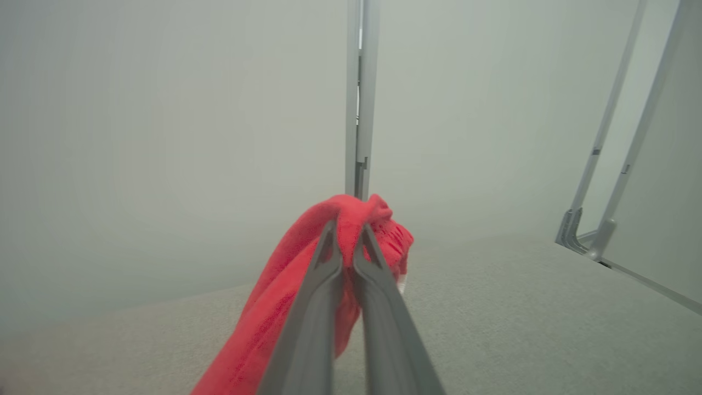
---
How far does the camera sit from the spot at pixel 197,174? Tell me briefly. That's 22.6 inches.
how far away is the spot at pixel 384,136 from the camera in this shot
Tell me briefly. 28.0 inches or so.
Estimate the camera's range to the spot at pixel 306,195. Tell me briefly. Around 27.1 inches.
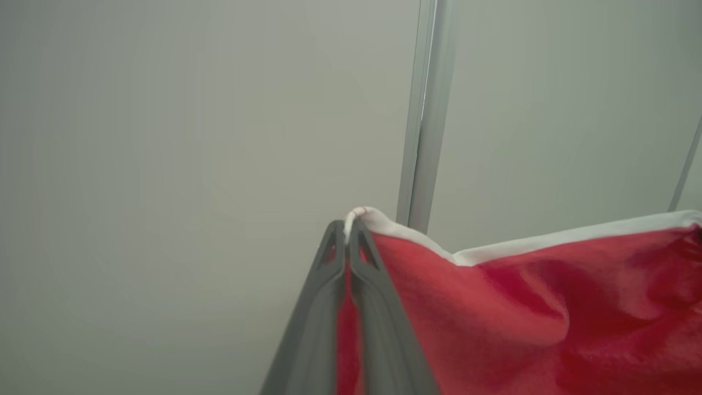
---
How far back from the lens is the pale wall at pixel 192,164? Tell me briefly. Looks like 13.6 inches.
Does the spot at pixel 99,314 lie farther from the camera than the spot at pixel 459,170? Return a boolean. false
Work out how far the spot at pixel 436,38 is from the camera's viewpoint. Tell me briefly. Roughly 15.7 inches from the viewpoint.
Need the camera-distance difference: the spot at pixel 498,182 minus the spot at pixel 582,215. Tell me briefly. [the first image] Estimated -10.1 inches.
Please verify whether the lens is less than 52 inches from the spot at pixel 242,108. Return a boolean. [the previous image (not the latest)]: true
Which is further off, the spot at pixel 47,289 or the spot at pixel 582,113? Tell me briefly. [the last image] The spot at pixel 582,113 is the more distant one.
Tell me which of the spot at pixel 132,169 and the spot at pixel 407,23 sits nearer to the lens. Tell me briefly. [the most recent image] The spot at pixel 132,169 is nearer the lens.
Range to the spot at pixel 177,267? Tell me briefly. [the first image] About 24.8 inches from the camera.
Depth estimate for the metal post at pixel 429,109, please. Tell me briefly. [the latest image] Roughly 17.1 inches from the viewpoint.
